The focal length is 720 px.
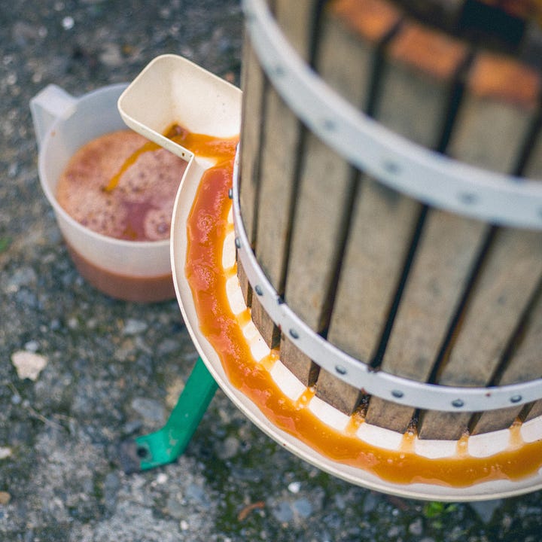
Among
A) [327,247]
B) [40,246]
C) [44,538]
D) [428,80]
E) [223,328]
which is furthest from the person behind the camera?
[40,246]

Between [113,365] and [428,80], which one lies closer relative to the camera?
[428,80]

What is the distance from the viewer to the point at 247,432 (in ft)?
6.75

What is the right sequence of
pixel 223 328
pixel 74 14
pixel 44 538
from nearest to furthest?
pixel 223 328 < pixel 44 538 < pixel 74 14

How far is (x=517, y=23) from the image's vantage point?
2.78ft

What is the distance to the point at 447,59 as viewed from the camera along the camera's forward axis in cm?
76

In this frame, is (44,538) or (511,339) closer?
(511,339)

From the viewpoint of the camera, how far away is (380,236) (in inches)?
37.1

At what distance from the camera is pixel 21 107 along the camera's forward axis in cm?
262

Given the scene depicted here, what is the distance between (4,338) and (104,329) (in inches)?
11.6

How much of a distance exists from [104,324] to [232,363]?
0.99 metres

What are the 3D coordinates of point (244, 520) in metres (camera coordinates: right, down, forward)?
(-0.07, 0.67, 1.94)

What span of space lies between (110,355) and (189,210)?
2.85ft

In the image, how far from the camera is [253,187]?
1.16m

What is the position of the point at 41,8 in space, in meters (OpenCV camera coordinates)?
(-0.91, -1.03, 2.85)

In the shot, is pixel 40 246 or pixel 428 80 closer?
pixel 428 80

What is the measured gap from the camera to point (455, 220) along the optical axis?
0.87 metres

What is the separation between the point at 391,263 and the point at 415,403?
1.04 feet

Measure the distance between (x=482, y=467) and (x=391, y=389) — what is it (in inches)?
10.1

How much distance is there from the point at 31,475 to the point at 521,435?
132 cm

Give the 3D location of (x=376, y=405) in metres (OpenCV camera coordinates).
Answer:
(0.18, 0.23, 1.26)

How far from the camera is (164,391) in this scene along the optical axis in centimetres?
212

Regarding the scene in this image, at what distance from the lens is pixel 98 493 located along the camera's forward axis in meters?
1.97
